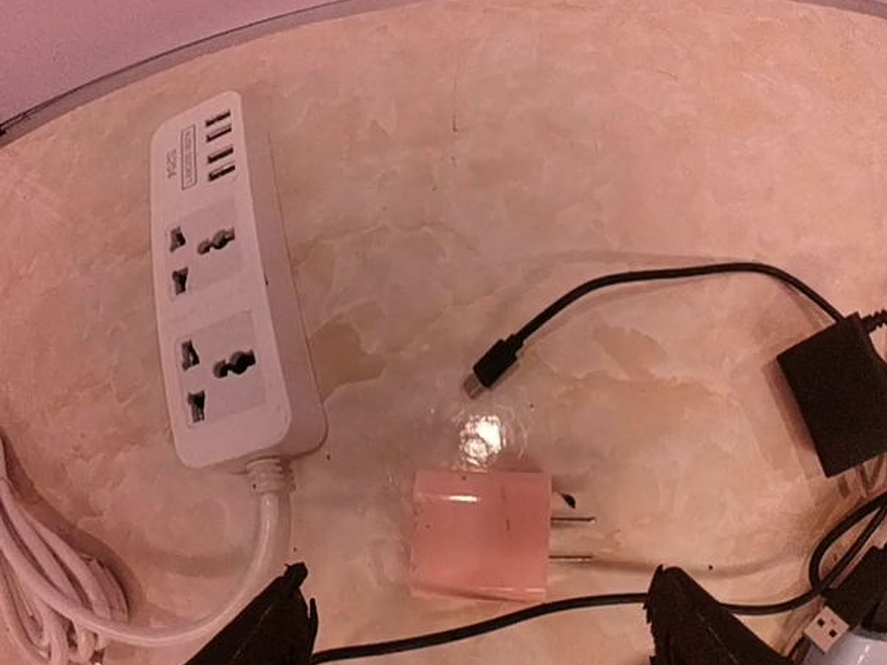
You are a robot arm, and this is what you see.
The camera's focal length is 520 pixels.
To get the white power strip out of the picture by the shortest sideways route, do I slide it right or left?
Left
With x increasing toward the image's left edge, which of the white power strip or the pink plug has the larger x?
The white power strip
